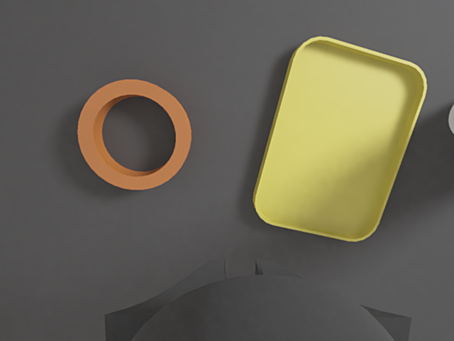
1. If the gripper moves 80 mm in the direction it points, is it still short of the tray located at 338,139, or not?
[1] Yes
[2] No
1
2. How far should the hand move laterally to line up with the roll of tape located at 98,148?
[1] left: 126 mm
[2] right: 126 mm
1
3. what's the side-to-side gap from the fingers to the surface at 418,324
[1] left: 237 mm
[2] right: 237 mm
2
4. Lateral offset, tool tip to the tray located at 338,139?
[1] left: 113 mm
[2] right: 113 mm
2
